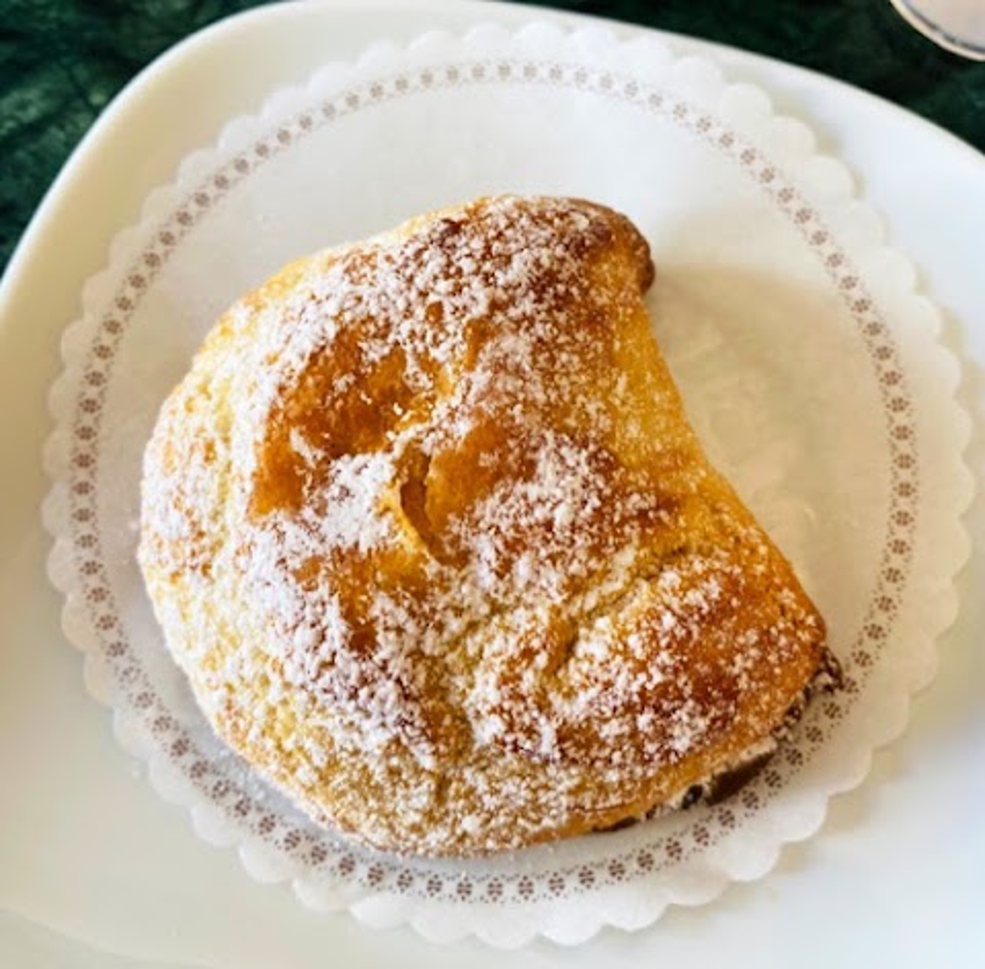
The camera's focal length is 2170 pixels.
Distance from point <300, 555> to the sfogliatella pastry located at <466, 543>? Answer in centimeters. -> Looks like 2.6 cm.
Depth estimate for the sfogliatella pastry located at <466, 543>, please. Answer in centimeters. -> Close to 34.0 cm.
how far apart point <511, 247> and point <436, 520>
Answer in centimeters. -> approx 4.8 cm
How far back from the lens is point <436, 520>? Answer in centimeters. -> The camera is 34.0 cm from point <436, 520>.
